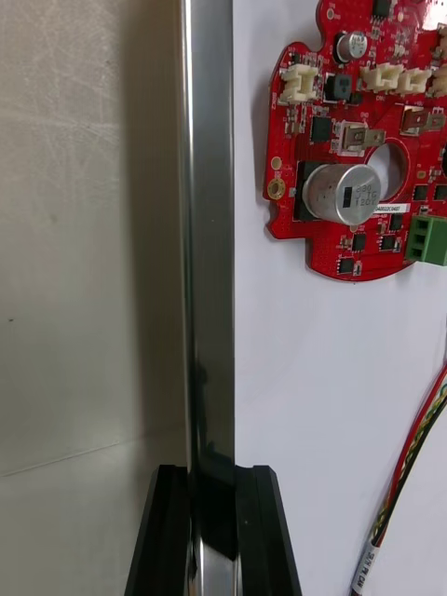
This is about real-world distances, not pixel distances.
Operator: Can you measure the spot at x=144, y=155 to the spot at x=41, y=146? Roughly is fine.
Robot: 3 cm
Operator: What's the depth of the spot at x=144, y=155 in this frame? Roughly is fine.
Robot: 10 cm
Operator: What distance is the spot at x=41, y=146 from the camera at? Roughly is fine.
Robot: 9 cm
Operator: Does the spot at x=422, y=204 or the spot at x=155, y=174 sit farther from the camera?
Robot: The spot at x=422, y=204
Operator: Depth estimate for the spot at x=39, y=149, please. Roughly is fine.
Robot: 9 cm
Operator: Judging from the image, how far is the spot at x=422, y=204 from the spot at x=62, y=101? Roughly is fine.
Robot: 13 cm
Operator: In three-dimensional space, how far apart are the spot at x=170, y=53 and the spot at x=155, y=174? Roughly is fine.
Robot: 3 cm
Operator: Looking at this photo, what's the depth of the spot at x=62, y=101? Roughly is fine.
Robot: 9 cm
